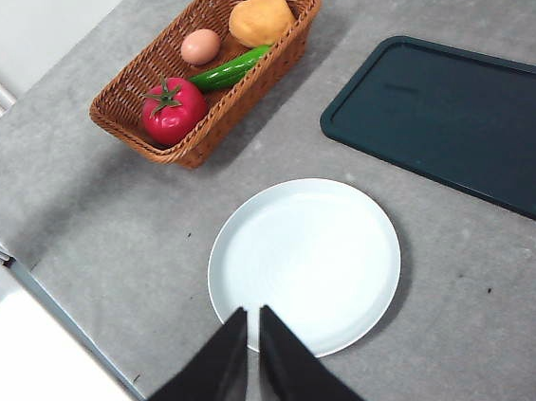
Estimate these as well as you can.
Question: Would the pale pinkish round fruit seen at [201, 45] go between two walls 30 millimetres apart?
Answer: No

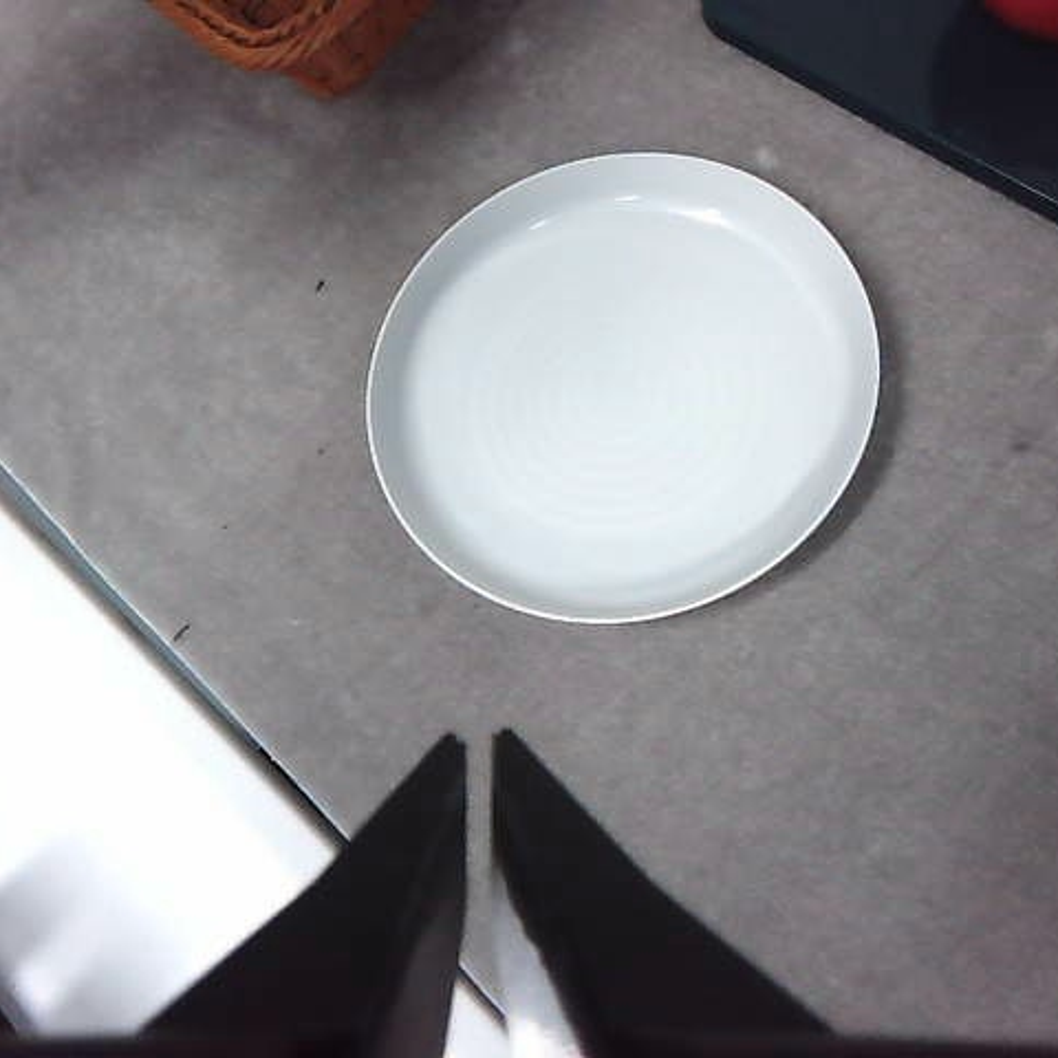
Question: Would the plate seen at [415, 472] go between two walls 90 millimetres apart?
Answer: No

